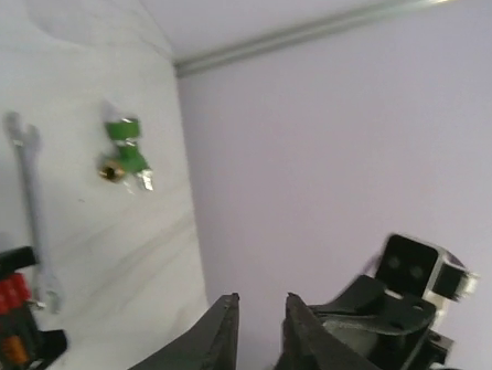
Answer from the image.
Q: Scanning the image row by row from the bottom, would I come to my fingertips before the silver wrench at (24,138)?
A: Yes.
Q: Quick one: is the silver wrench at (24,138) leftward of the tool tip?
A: Yes.
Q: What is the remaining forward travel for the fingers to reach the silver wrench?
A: 22.9 centimeters.
